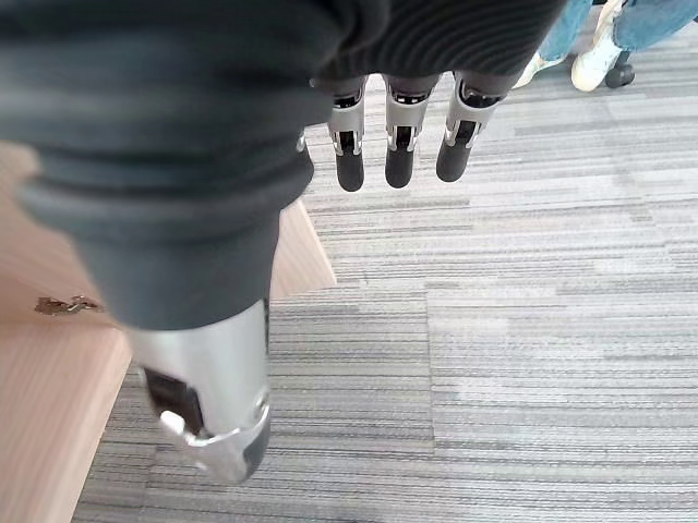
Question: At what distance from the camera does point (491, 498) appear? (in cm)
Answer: 44.3 centimeters

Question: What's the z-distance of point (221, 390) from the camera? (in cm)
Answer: 6.8 centimeters

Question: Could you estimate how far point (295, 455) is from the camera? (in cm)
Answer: 48.5 centimeters

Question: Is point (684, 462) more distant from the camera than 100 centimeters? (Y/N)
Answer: N

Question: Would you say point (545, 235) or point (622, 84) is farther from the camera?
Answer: point (622, 84)

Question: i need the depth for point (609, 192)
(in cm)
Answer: 66.4 centimeters

